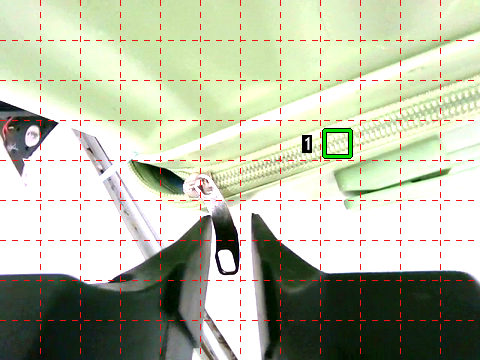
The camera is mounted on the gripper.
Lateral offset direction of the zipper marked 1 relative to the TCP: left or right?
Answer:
Right.
